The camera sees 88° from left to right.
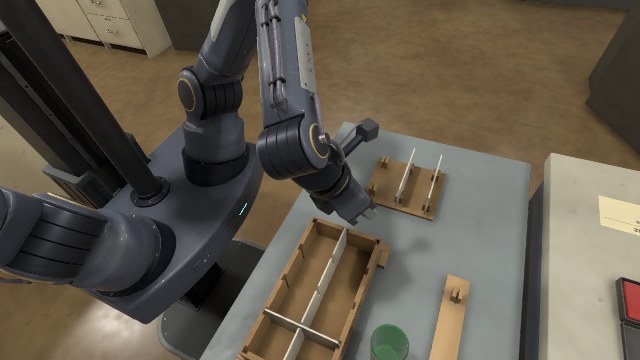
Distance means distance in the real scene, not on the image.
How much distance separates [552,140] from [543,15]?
177.3 cm

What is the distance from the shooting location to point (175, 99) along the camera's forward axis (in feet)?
8.48

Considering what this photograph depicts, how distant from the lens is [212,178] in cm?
75.9

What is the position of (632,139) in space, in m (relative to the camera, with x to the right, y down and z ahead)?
(1.785, -0.231, 1.891)

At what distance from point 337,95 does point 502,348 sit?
2.13m

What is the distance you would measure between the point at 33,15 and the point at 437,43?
2938 millimetres

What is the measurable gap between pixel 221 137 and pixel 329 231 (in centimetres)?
31.5

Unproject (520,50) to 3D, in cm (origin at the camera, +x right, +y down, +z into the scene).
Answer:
(162.8, -105.1, 268.8)

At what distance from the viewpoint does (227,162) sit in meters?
0.76

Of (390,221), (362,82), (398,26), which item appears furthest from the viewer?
(398,26)

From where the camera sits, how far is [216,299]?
1245 mm

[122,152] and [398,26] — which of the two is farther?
[398,26]

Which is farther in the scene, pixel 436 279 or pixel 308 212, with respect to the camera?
pixel 308 212

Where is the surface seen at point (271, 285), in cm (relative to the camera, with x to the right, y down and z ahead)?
(-9.3, 20.3, 63.6)

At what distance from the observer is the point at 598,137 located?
1993 millimetres

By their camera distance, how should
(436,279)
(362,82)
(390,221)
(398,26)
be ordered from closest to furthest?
(436,279), (390,221), (362,82), (398,26)

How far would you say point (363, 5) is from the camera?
3.48 m

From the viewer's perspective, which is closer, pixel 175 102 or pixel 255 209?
pixel 255 209

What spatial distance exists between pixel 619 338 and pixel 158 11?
141.15 inches

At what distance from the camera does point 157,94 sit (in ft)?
8.70

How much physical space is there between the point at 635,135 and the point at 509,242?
189.4cm

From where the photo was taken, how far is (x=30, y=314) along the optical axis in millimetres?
1523

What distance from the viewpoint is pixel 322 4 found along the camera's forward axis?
140.68 inches
